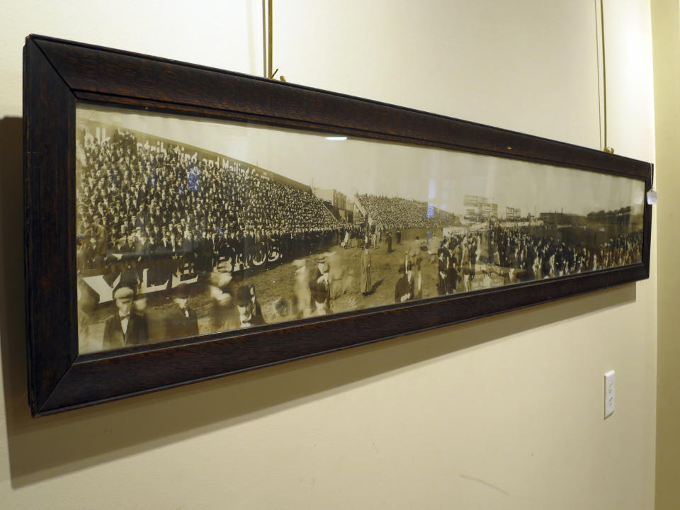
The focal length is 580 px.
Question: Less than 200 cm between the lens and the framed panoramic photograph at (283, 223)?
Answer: Yes.

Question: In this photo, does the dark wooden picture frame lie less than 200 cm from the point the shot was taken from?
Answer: Yes.

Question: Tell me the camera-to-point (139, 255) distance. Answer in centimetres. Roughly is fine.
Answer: Approximately 94 cm.

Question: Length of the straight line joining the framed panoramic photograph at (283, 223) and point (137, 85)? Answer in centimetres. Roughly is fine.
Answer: Approximately 35 cm.

